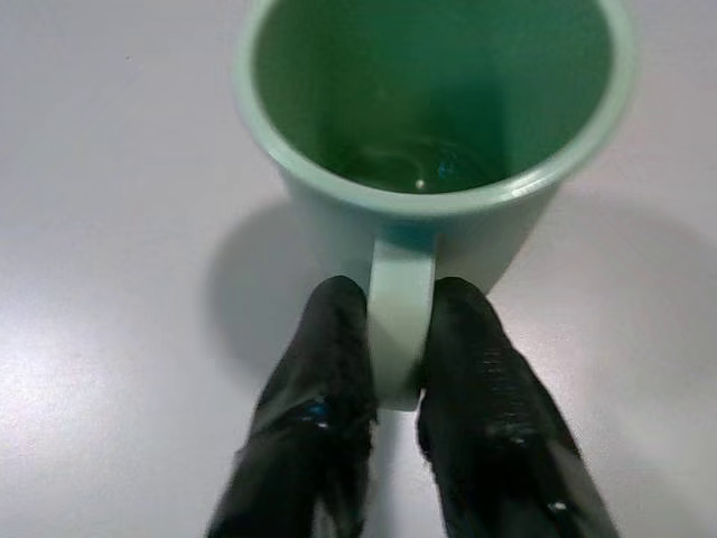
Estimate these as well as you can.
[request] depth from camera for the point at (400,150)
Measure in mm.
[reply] 168
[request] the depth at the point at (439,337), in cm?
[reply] 7.3
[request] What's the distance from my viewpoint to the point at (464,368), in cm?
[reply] 6.8
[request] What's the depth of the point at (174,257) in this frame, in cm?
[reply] 17.9
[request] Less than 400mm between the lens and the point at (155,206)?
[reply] yes
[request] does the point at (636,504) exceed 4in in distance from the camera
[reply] yes
